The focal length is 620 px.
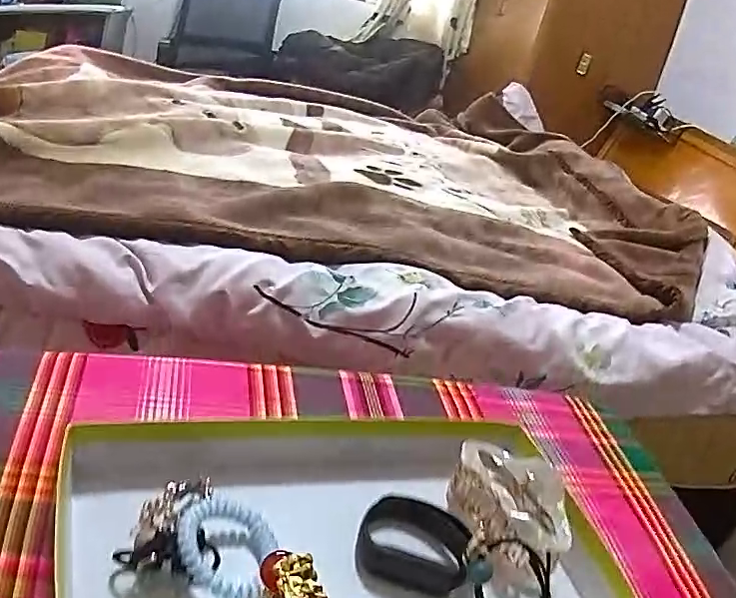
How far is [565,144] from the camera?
1.886 metres

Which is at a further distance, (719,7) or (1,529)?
(719,7)

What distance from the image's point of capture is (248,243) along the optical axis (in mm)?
743

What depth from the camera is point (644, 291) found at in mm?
1105

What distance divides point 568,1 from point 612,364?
175.4cm

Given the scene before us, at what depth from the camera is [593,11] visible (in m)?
2.042

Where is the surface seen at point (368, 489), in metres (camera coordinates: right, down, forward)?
(0.000, 0.109, 0.342)

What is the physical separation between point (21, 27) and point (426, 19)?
176.3cm

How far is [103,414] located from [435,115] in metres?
2.051

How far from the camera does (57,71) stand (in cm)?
138.2

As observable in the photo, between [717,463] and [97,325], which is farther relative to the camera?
[717,463]

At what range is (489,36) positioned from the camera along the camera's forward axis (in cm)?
247.4

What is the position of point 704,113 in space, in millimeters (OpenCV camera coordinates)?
(1197, -744, 1923)

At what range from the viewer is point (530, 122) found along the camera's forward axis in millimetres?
2104

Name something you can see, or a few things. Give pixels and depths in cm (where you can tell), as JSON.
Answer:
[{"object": "black band", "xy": [410, 549]}, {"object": "pale blue spiral tie", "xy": [221, 549]}, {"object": "bed", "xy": [229, 201], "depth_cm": 85.5}, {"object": "clear clip", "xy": [515, 495]}]

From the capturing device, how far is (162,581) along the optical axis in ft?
0.808

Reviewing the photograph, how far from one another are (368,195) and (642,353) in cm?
51.2

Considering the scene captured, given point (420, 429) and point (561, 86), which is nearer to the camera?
point (420, 429)
